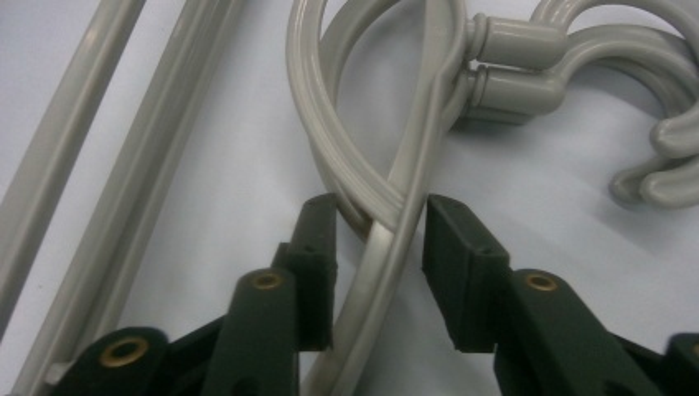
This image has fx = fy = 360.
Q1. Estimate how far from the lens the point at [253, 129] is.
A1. 5.7 inches

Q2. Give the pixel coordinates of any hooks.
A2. [576, 50]

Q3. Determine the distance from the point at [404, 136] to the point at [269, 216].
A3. 2.3 inches

